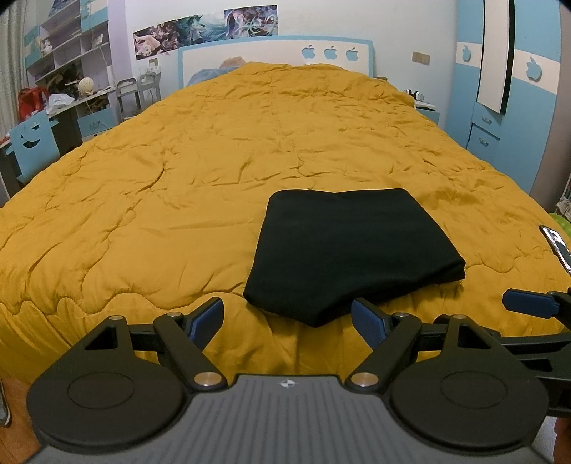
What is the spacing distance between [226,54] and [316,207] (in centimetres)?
193.2

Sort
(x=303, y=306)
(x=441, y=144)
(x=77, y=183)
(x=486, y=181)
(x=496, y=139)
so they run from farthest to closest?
(x=496, y=139)
(x=441, y=144)
(x=77, y=183)
(x=486, y=181)
(x=303, y=306)

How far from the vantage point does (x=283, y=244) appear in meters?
0.296

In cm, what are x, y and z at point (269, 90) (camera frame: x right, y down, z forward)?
(-6.2, -82.3, 135.1)

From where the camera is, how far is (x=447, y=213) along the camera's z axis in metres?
0.375

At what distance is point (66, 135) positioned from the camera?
1.548 meters

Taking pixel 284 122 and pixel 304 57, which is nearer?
pixel 284 122

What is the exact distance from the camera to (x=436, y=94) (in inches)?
68.94

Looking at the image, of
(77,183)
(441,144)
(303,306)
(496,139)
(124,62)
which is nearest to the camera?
(303,306)

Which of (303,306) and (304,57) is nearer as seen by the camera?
(303,306)

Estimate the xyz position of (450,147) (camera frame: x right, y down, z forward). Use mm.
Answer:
(559, -289, 708)

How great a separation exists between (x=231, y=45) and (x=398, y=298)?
83.19 inches

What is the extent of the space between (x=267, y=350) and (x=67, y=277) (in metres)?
0.267

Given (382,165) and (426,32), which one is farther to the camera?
(426,32)

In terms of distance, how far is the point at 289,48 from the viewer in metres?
1.641

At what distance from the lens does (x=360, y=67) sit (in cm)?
167.1

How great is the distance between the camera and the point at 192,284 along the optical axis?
0.260 meters

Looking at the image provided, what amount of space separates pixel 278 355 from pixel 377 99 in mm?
1485

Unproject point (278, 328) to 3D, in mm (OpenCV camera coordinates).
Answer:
(-2, 86, 236)

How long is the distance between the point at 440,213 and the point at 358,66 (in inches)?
72.17

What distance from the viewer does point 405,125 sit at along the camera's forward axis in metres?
0.908

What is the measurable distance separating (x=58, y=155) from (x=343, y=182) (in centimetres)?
198.1

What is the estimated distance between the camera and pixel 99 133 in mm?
1635
